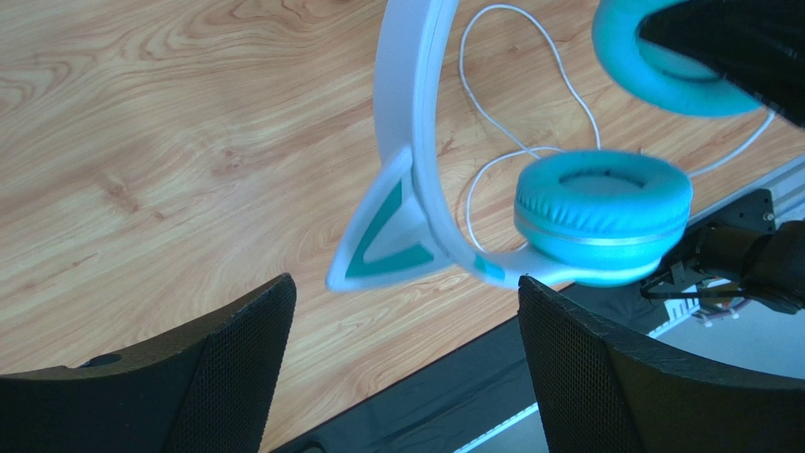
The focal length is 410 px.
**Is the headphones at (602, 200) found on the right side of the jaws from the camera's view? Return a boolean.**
true

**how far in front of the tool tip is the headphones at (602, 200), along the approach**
The headphones at (602, 200): 0.047 m.

